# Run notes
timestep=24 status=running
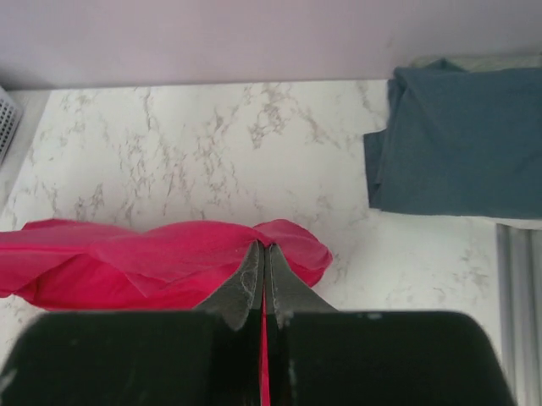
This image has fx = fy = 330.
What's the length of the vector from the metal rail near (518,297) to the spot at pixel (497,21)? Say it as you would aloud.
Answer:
Thirty-six centimetres.
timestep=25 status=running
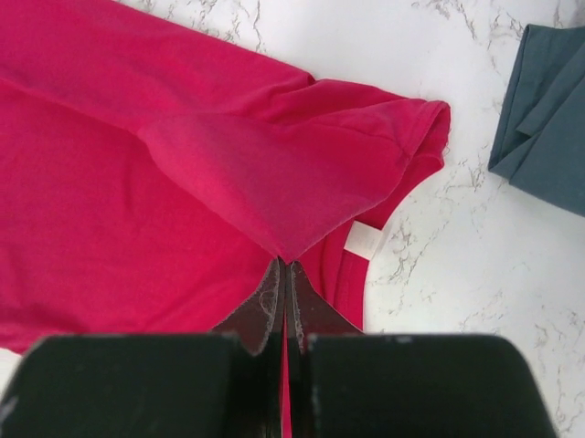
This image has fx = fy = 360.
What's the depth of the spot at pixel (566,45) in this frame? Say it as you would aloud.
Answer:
Twenty-nine centimetres.
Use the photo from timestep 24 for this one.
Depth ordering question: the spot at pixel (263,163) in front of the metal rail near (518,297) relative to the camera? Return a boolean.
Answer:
False
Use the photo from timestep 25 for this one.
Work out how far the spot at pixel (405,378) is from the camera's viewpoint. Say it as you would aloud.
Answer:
Three centimetres.
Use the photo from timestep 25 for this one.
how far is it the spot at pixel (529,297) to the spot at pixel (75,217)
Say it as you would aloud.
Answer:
Forty centimetres.
